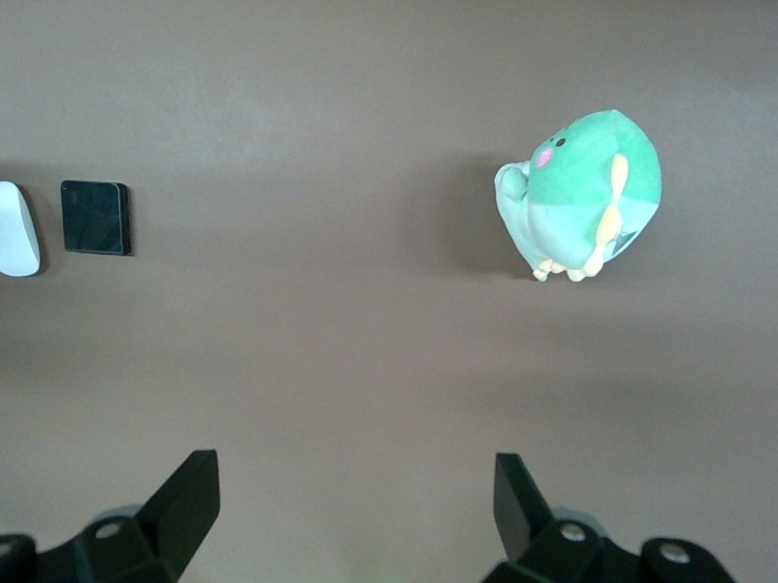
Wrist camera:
1. Do you know how wide the black phone seen at 95,213 is, in inches? Reply in plain English.
Best guess: 3.0 in.
